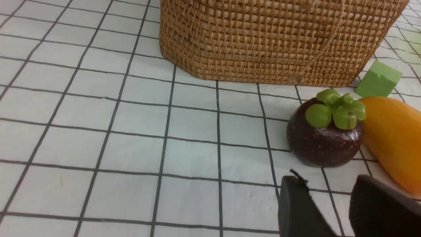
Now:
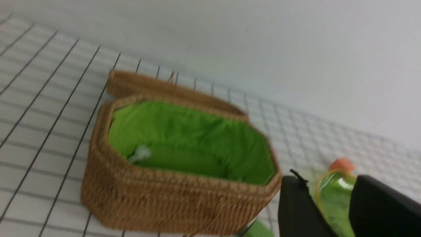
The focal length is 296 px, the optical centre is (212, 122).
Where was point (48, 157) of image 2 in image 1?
[116, 19]
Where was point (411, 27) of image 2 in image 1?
out of view
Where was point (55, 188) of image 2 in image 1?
[130, 45]
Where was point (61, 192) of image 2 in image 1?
[138, 47]
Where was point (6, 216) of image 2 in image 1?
[82, 67]
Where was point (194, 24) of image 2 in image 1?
out of view
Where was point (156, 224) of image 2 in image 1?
[255, 63]
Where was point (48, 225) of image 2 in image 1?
[131, 73]
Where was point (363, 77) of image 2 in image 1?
out of view
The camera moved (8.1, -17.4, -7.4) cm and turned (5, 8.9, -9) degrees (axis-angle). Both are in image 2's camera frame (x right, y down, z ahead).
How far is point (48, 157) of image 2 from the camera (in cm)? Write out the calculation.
In image 1: (116, 19)
Lens distortion: small
With the camera's turn undone = (116, 19) rotated by (-5, -8.9, 9) degrees = (82, 24)
Shift in y = 24 - 157 = -133 px
Pixels from centre = 24 - 122 = -98 px
Depth = (focal length * move down - pixels from centre * move ahead) / shift = (296 * (-17.4) - (-98) * (-7.4)) / (-133) = (-5150.4 - 725.2) / (-133) = -5875.6 / (-133) = 44.2 cm
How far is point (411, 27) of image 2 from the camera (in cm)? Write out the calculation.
In image 1: out of view, so can't triangulate
Estimated depth ≈ 74.0 cm
